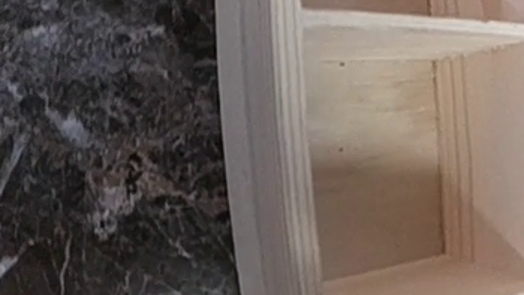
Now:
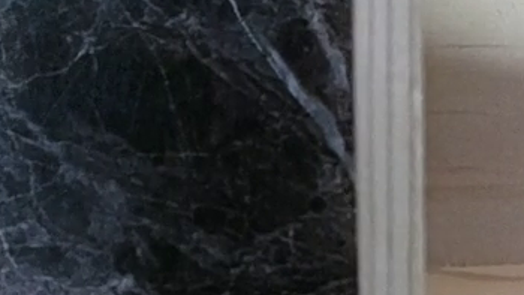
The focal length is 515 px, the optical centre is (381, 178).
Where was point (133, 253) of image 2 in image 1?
[169, 12]
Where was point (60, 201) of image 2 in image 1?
out of view
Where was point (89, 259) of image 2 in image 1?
[139, 8]
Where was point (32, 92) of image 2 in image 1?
out of view
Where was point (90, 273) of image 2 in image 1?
[136, 18]
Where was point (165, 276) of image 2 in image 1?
[185, 31]
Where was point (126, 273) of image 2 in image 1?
[160, 23]
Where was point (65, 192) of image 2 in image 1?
out of view
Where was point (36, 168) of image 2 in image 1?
out of view
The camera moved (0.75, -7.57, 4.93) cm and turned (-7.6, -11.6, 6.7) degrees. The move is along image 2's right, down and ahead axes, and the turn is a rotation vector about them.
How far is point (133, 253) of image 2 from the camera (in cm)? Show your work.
Same point in image 1: (169, 12)
Lens distortion: too large to triangulate
Depth ≈ 9.1 cm
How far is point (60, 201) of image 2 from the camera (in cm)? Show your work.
Same point in image 1: out of view, so can't triangulate
Depth ≈ 8.5 cm
